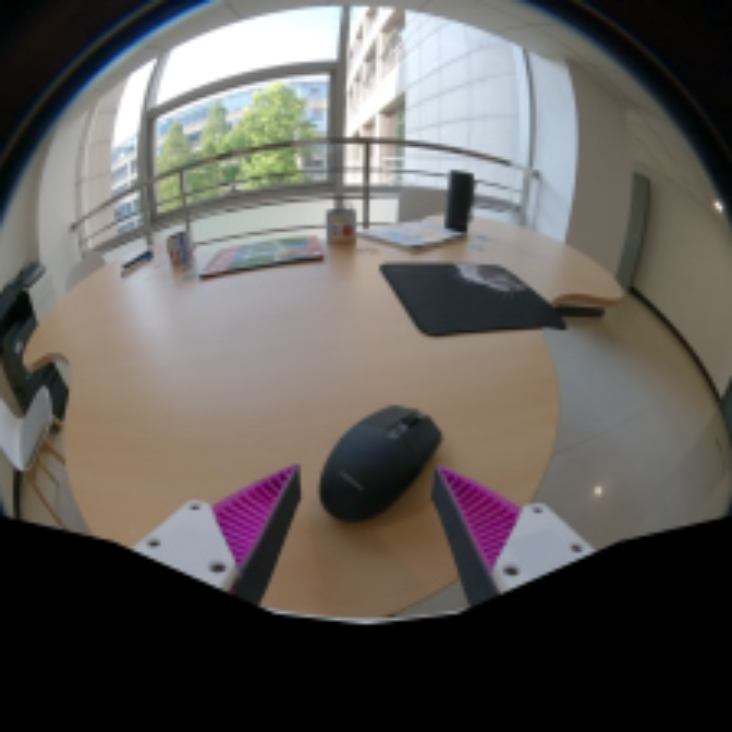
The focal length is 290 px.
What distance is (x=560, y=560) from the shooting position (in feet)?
0.187

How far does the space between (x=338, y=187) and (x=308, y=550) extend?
203.3 cm

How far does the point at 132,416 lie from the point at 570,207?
2416mm

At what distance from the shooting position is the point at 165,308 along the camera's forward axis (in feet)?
1.395

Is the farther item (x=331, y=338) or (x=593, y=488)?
(x=593, y=488)

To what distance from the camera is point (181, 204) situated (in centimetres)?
150.4

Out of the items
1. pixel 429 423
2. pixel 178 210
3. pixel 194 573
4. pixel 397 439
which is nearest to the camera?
pixel 194 573

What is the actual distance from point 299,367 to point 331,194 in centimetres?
184.1

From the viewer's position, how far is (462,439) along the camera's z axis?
0.239 meters

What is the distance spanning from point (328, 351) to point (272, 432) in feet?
0.409

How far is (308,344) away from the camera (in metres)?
0.340

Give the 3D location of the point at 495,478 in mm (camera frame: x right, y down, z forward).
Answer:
(107, 94, 207)

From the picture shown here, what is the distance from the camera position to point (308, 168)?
1576 millimetres

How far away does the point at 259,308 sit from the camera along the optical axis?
16.14 inches

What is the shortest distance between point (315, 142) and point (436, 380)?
1.902 metres

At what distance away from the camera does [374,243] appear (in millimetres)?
662

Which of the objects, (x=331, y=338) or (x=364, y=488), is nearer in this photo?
(x=364, y=488)

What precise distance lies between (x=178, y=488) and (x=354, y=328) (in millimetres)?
279

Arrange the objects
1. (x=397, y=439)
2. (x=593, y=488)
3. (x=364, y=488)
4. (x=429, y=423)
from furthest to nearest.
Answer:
(x=593, y=488) → (x=429, y=423) → (x=397, y=439) → (x=364, y=488)

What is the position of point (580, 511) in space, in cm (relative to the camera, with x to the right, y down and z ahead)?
(86.8, 59.5, 78.3)

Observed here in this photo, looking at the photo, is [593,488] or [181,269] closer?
[181,269]

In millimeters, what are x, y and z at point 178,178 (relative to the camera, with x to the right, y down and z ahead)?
(-1366, -1356, 1359)

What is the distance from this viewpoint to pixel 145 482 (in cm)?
18.3
